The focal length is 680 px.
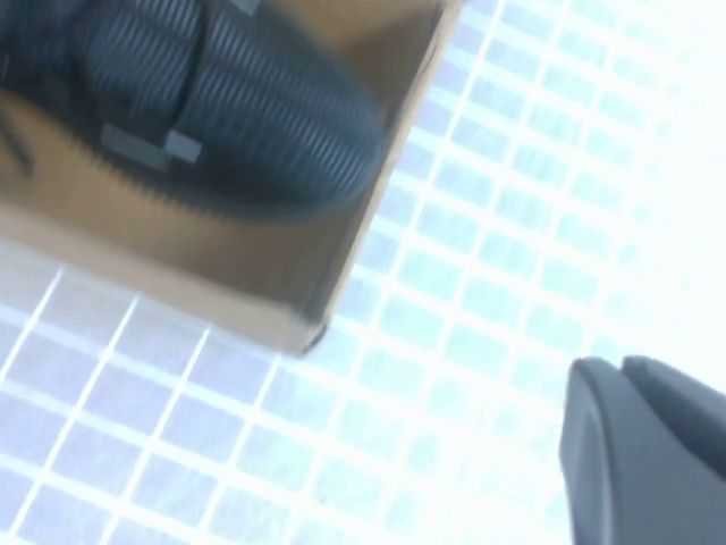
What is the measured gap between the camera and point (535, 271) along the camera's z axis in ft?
1.605

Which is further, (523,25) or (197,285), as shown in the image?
(523,25)

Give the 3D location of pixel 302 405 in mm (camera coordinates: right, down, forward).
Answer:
(-33, 79, 432)

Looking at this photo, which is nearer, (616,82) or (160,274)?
(160,274)

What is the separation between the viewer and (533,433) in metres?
0.456

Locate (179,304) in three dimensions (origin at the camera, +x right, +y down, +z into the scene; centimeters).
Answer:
(-10.4, 1.4, 40.7)

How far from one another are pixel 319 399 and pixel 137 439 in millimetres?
111

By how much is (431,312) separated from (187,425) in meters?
0.175

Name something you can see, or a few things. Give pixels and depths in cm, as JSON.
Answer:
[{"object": "box", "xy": [226, 273], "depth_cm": 44.3}]

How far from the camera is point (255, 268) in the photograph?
0.446 m

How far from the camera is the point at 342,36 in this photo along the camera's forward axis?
452mm

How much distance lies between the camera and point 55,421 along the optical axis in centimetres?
40.3

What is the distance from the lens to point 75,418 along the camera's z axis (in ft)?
1.332

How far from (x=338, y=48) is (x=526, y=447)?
296 mm

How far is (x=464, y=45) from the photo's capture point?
0.534 m

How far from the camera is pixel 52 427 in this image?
402mm

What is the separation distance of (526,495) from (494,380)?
75mm

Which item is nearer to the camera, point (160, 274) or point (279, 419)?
point (160, 274)
